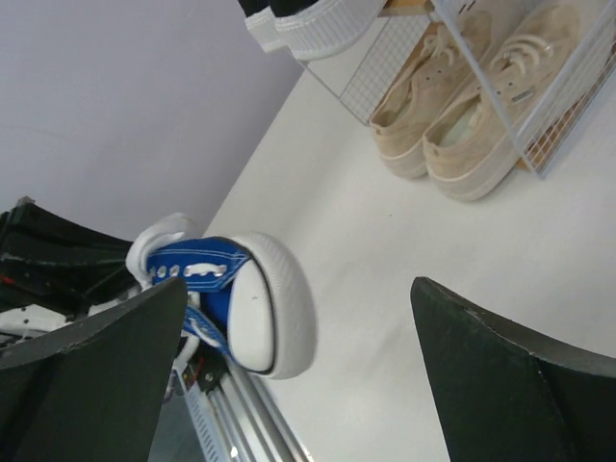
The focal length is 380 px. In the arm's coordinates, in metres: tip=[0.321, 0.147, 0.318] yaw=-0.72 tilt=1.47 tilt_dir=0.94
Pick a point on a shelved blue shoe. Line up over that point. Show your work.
Shelved blue shoe: at (251, 307)
Spot straight below the gripper: (520, 390)
Error right in the image ≈ -0.074 m
Error up in the image ≈ 0.022 m
Image right, in the arm's axes = (cos(yaw), sin(yaw)) = (cos(-0.72), sin(-0.72)) = (0.752, -0.659)
Image up, in the arm's axes = (-sin(yaw), cos(yaw)) = (0.659, 0.752)
Move = error right × image right + error up × image up = -0.074 × (0.752, -0.659) + 0.022 × (0.659, 0.752) = (-0.041, 0.065) m
New position = tip + move = (0.321, 0.147) + (-0.041, 0.065) = (0.280, 0.212) m
Length of the move = √((-0.041)² + 0.065²) = 0.077 m
Lined up already (within 0.02 m)? 0.077 ≥ 0.02, so no
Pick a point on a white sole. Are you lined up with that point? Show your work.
White sole: at (321, 31)
Spot straight below the gripper: (520, 390)
Error right in the image ≈ 0.004 m
Error up in the image ≈ 0.197 m
Image right, in the arm's axes = (cos(yaw), sin(yaw)) = (cos(-0.72), sin(-0.72)) = (0.752, -0.659)
Image up, in the arm's axes = (-sin(yaw), cos(yaw)) = (0.659, 0.752)
Move = error right × image right + error up × image up = 0.004 × (0.752, -0.659) + 0.197 × (0.659, 0.752) = (0.133, 0.146) m
New position = tip + move = (0.321, 0.147) + (0.133, 0.146) = (0.454, 0.293) m
Length of the move = √(0.133² + 0.146²) = 0.197 m
Lined up (within 0.02 m)? 0.197 ≥ 0.02, so no
